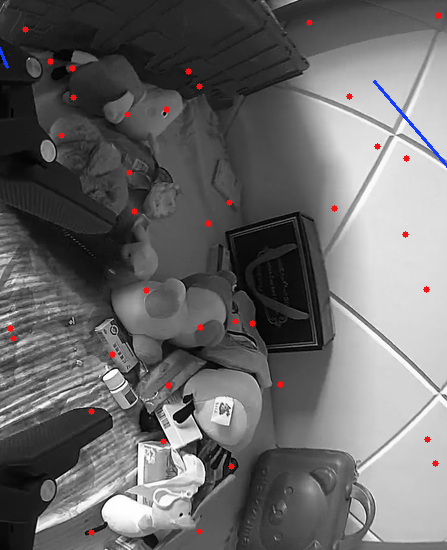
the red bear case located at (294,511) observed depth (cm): 48
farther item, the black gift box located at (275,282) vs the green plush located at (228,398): black gift box
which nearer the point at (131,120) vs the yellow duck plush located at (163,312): yellow duck plush located at (163,312)
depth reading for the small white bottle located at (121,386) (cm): 36
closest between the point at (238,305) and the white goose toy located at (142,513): white goose toy located at (142,513)
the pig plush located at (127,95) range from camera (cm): 39
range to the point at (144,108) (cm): 44
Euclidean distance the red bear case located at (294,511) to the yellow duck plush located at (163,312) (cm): 49
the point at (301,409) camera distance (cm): 74
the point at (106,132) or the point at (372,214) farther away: point at (372,214)
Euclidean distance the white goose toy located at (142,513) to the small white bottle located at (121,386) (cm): 17
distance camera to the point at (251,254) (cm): 66
